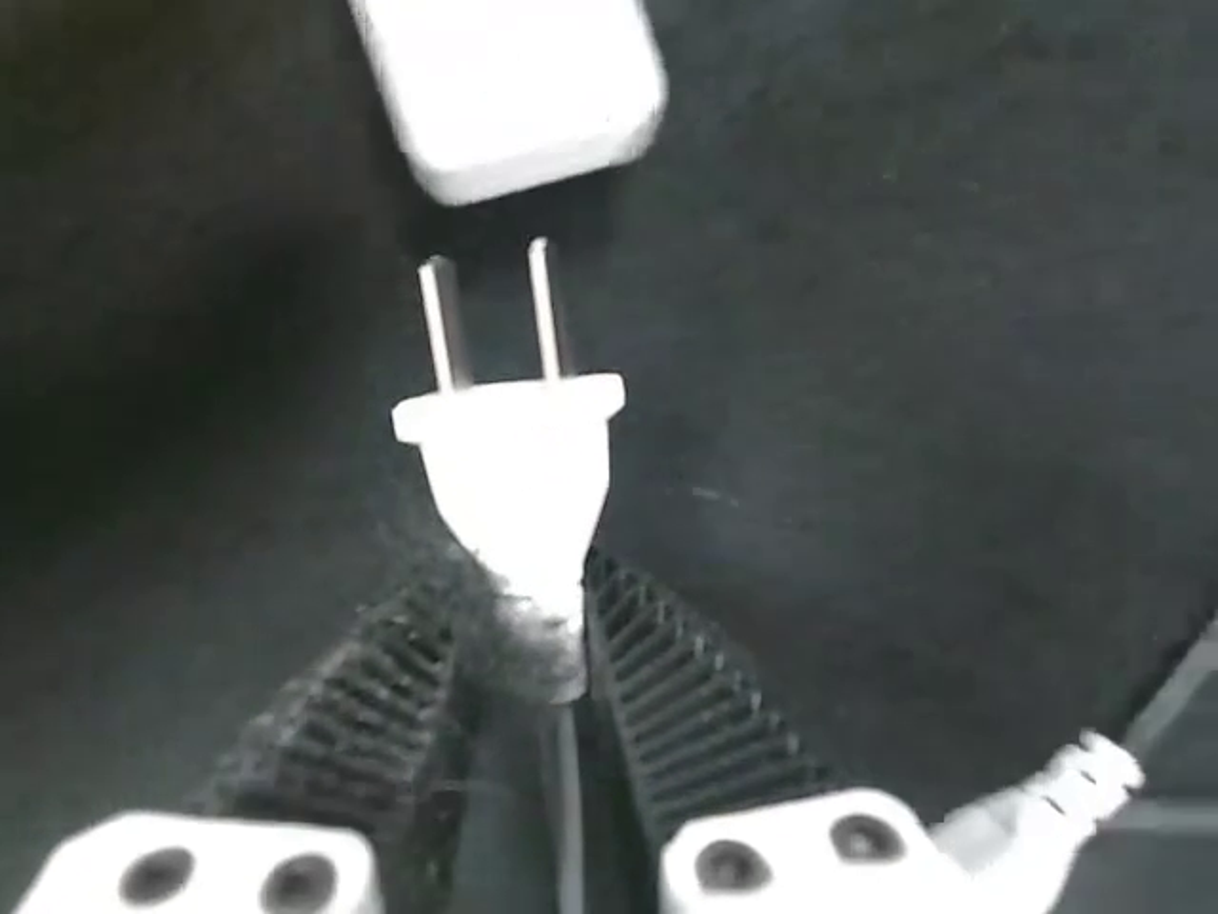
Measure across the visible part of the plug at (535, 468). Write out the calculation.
True size ~ 2.3 cm
Edges: (422, 453), (608, 478)
Apparent size = sqrt((608 - 422)**2 + (478 - 453)**2) = 188 px
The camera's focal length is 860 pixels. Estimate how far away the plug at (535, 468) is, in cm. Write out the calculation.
Distance = focal length * true size / apparent size = 860 * 2.3 / 188 = 10.5 cm
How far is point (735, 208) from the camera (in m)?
0.129
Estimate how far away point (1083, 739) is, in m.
0.147
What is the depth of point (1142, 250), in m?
0.138
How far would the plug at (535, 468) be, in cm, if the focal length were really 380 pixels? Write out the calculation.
Distance = focal length * true size / apparent size = 380 * 2.3 / 188 = 4.6 cm
